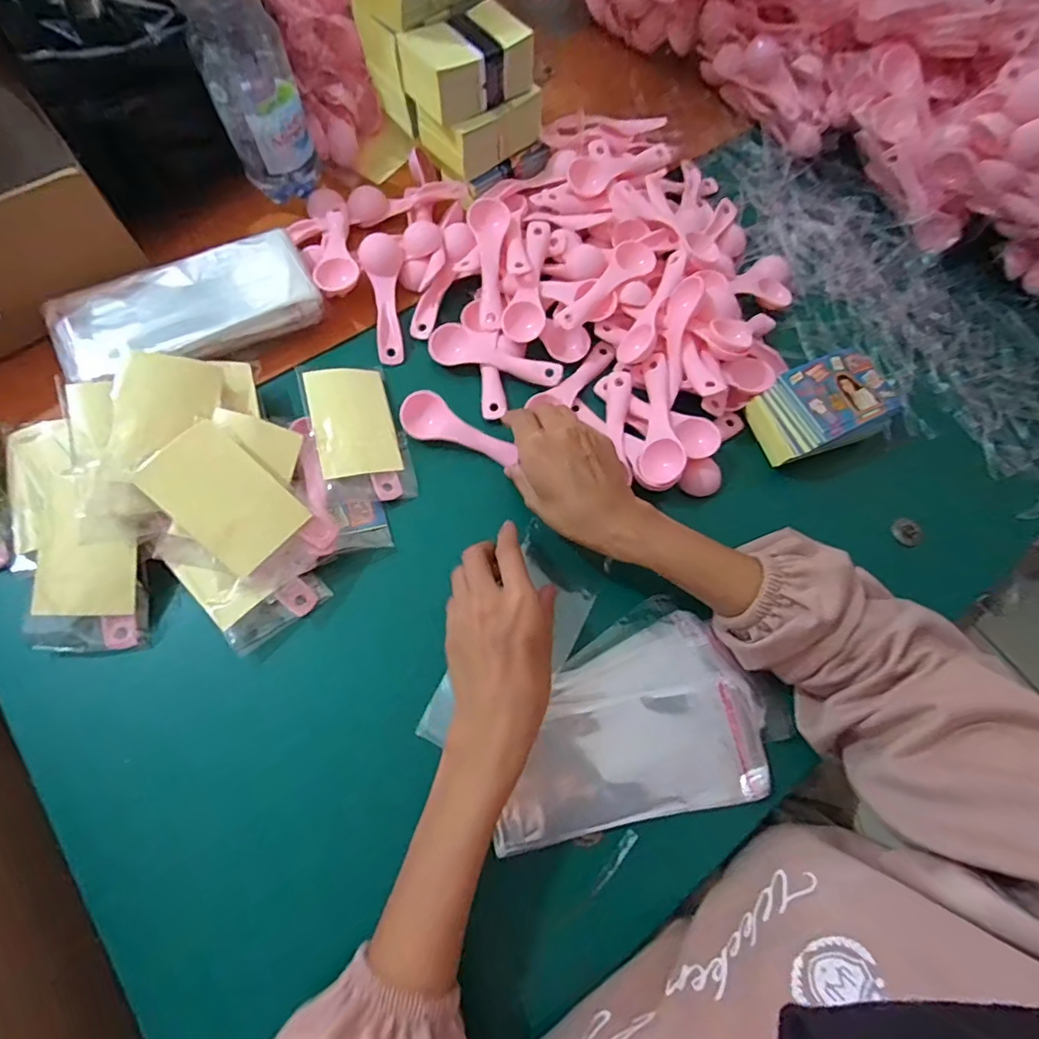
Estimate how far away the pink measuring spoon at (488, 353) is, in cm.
44.9
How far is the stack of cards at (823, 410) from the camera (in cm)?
44.4
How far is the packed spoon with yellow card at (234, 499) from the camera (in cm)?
35.1
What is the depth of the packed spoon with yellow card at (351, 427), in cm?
41.7
